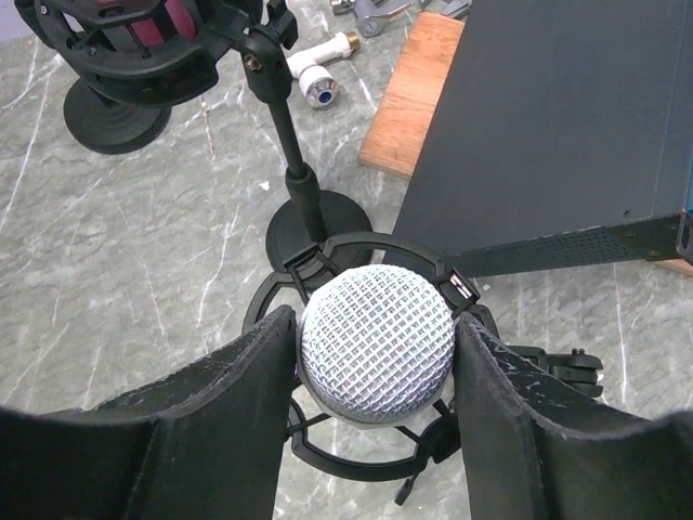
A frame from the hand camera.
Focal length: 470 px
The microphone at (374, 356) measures 4.2 centimeters across.
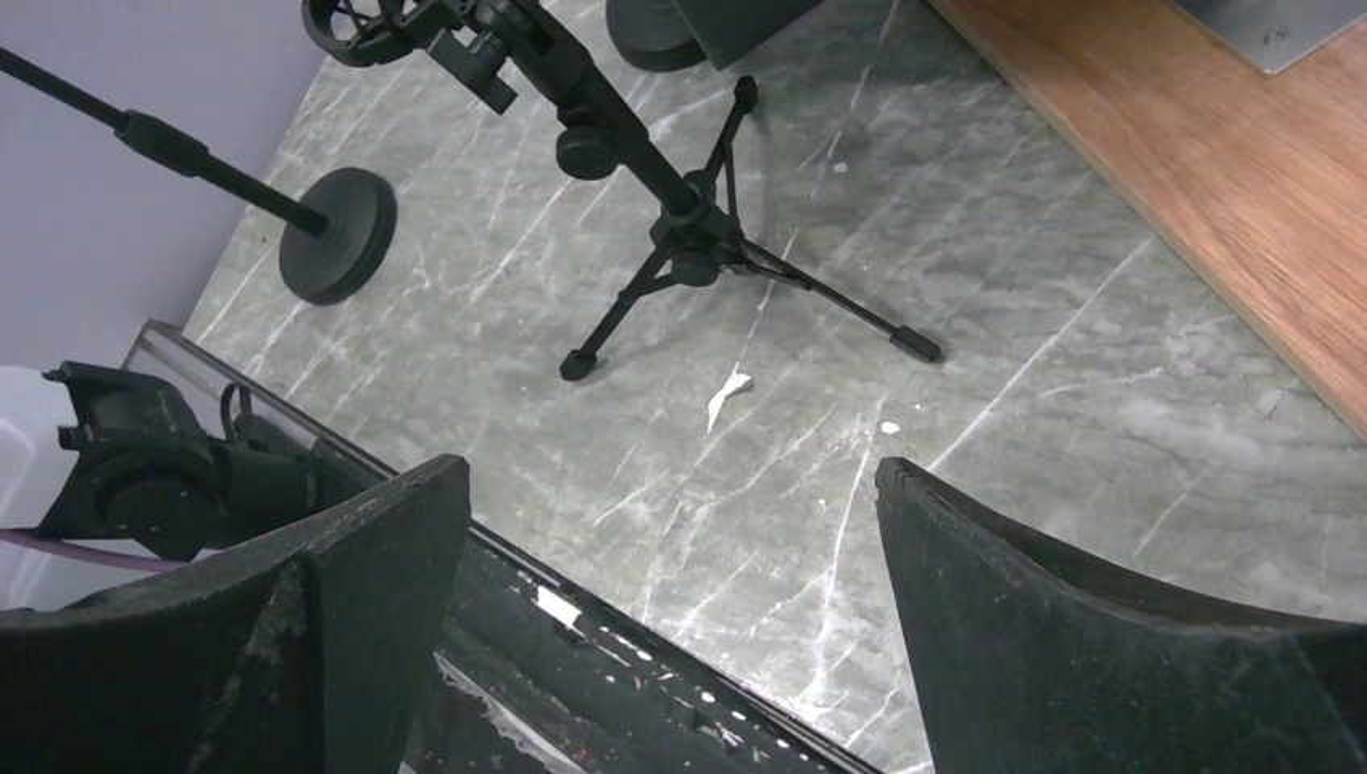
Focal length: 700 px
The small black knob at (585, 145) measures 2.0 centimeters across.
